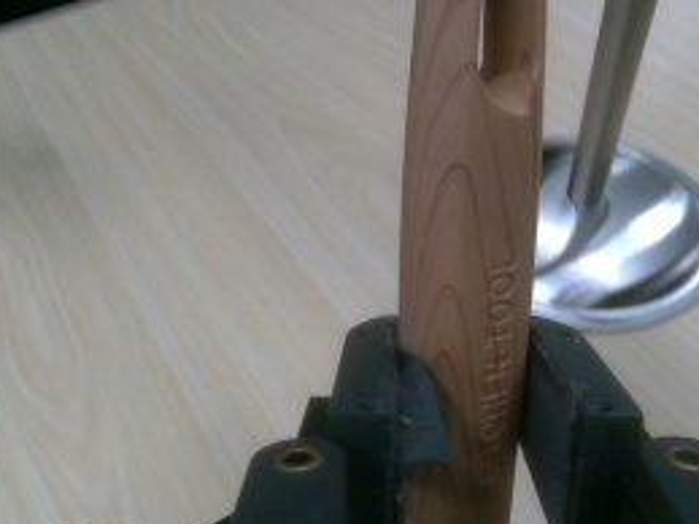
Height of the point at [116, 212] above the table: 0 mm
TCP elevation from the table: 131 mm
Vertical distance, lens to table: 226 mm
